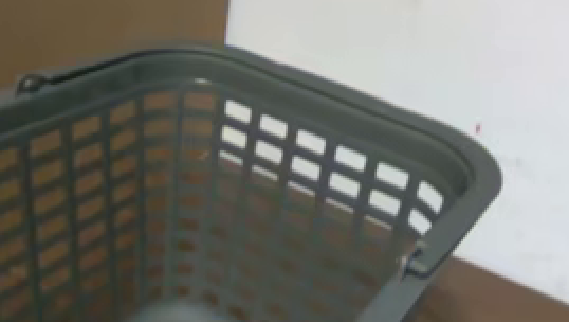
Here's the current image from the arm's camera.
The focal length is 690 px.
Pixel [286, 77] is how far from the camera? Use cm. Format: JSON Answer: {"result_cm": 52.6}
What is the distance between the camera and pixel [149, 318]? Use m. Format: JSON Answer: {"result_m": 0.628}
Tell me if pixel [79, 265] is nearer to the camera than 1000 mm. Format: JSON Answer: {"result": true}
